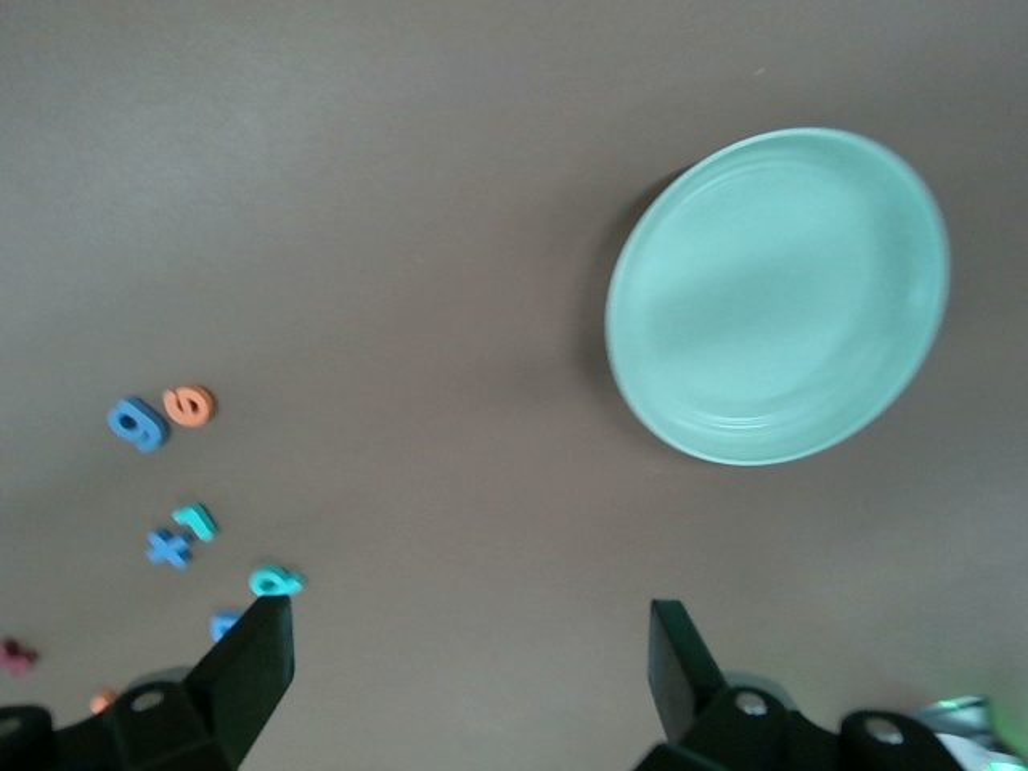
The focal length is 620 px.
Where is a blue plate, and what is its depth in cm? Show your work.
Pixel: (776, 301)
Edge pixels: (615, 378), (940, 216)
Size in the image = √((940 - 615)² + (378 - 216)²) = 363 px
Actual size ≈ 20.0 cm
Distance from the camera = focal length × actual size / size in the image = 620 × 20.0 / 363 = 34.2 cm
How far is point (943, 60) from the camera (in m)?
0.335
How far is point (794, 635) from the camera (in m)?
0.485
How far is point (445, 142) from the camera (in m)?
0.338
